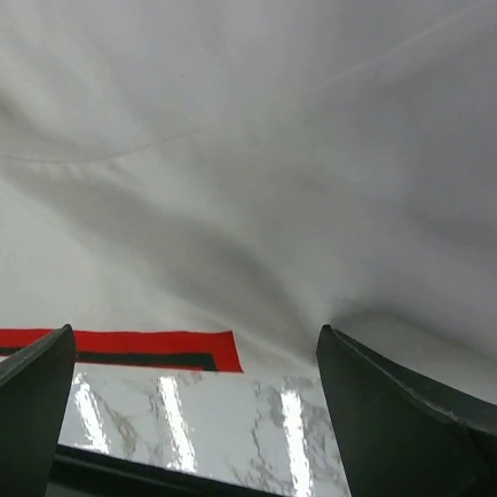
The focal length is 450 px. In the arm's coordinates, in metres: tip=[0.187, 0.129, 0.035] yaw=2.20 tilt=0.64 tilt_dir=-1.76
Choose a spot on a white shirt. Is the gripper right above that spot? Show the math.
White shirt: pixel (237, 137)
Going straight down, the gripper lands at: (223, 308)
Error right in the image ≈ 0.004 m
Error up in the image ≈ 0.061 m
Image right, in the arm's axes = (cos(yaw), sin(yaw)) = (cos(2.20), sin(2.20)) = (-0.589, 0.808)
Image up, in the arm's axes = (-sin(yaw), cos(yaw)) = (-0.808, -0.589)
Move = error right × image right + error up × image up = 0.004 × (-0.589, 0.808) + 0.061 × (-0.808, -0.589) = (-0.052, -0.033) m
New position = tip + move = (0.187, 0.129) + (-0.052, -0.033) = (0.135, 0.096) m
Distance to move = √((-0.052)² + (-0.033)²) = 0.062 m
Lined up (within 0.02 m)? 0.062 ≥ 0.02, so no
